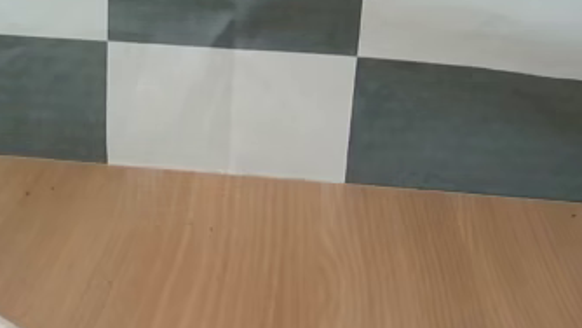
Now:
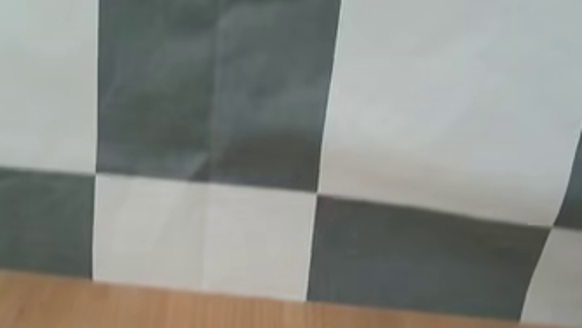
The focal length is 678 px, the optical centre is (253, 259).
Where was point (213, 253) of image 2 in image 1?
[240, 130]
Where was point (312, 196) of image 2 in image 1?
[352, 59]
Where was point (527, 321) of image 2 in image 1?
out of view
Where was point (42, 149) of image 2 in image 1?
[47, 12]
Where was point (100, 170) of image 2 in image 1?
[112, 36]
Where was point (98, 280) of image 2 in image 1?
[113, 164]
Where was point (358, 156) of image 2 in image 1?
[404, 5]
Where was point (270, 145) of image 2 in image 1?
out of view
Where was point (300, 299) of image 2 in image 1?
[339, 181]
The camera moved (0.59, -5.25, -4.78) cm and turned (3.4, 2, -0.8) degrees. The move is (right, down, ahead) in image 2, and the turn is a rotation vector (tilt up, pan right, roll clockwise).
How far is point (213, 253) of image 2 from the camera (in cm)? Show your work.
In image 1: (240, 130)
Lens distortion: small
Without the rotation = (240, 130) rotated by (-3.4, -2, 0.8) degrees = (218, 171)
Shift in y = 171 - 253 = -82 px
Pixels from centre = 171 - 259 = -88 px
Depth = (focal length × move down - pixels from centre × move ahead) / shift = (678 × (-5.25) - (-88) × (-4.78)) / (-82) = (-3559.5 - 420.64) / (-82) = -3980.14 / (-82) = 48.5 cm
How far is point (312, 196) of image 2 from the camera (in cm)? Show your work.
In image 1: (352, 59)
Lens distortion: small
Without the rotation = (352, 59) rotated by (-3.4, -2, 0.8) degrees = (329, 104)
Shift in y = 104 - 196 = -92 px
Pixels from centre = 104 - 259 = -155 px
Depth = (focal length × move down - pixels from centre × move ahead) / shift = (678 × (-5.25) - (-155) × (-4.78)) / (-92) = (-3559.5 - 740.9) / (-92) = -4300.4 / (-92) = 46.7 cm
